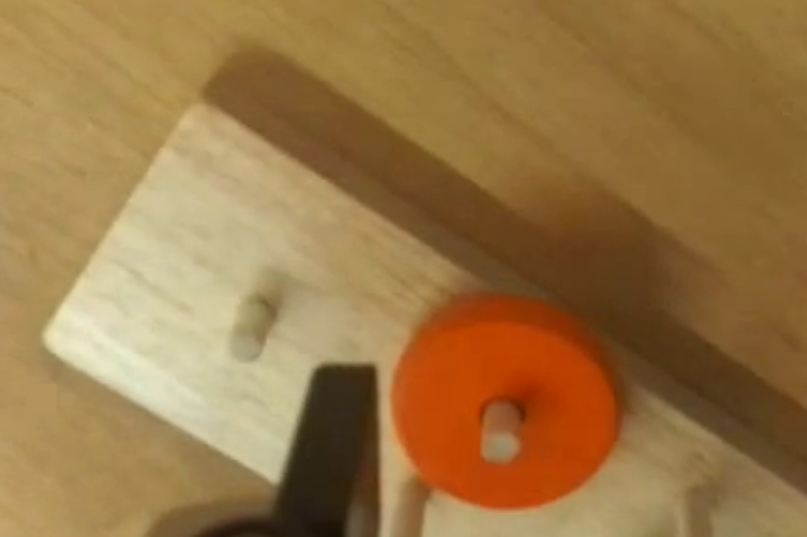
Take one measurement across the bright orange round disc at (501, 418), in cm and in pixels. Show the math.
Actual size ≈ 3.6 cm
Opposite edges: (481, 294), (516, 511)
Size in pixels = √((516 - 481)² + (511 - 294)²) = 220 px
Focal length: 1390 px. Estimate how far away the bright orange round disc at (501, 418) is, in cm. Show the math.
Depth = focal length · actual size / size in pixels = 1390 · 3.6 / 220 = 22.7 cm
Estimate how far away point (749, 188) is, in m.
0.224
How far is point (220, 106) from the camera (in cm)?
21.3
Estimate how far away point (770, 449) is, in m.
0.242
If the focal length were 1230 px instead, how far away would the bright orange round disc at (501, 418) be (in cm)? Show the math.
Depth = focal length · actual size / size in pixels = 1230 · 3.6 / 220 = 20.1 cm
